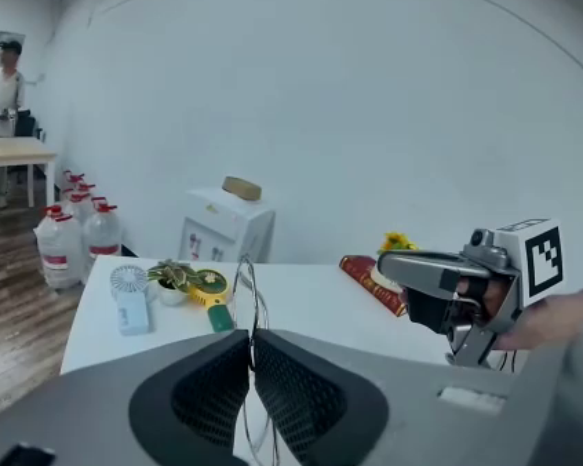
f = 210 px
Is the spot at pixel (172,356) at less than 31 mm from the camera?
No

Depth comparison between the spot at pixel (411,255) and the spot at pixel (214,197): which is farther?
It's the spot at pixel (214,197).

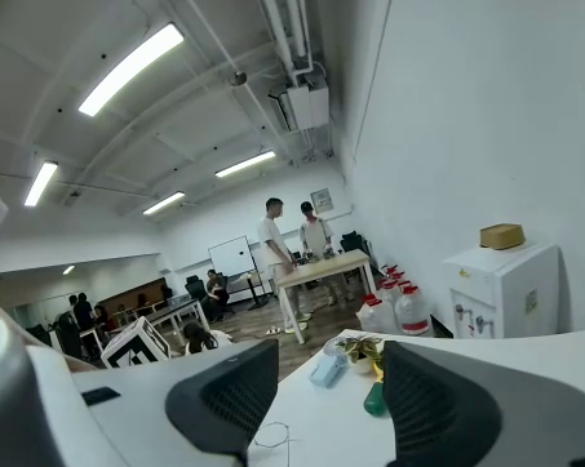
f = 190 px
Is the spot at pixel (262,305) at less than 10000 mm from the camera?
Yes

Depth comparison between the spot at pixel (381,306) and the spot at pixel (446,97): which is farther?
It's the spot at pixel (381,306).

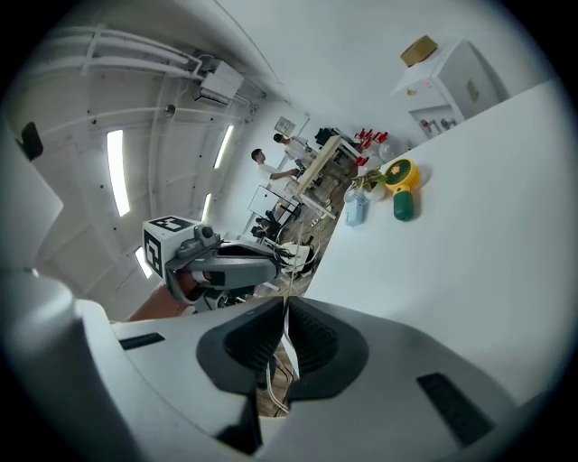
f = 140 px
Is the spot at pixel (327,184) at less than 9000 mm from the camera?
Yes

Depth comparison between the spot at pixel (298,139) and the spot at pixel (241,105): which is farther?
It's the spot at pixel (241,105).

